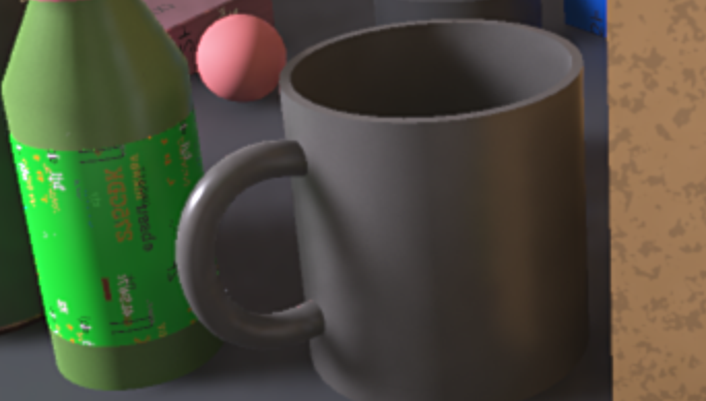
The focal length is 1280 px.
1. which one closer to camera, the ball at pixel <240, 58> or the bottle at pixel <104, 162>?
The bottle is in front.
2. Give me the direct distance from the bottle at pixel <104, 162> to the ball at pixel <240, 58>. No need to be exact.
Best guess: 22 cm.
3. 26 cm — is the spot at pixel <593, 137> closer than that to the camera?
No.
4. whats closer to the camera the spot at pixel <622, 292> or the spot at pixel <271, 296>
Going with the spot at pixel <622, 292>.
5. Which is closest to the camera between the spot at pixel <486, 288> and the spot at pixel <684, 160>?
The spot at pixel <684, 160> is nearer.
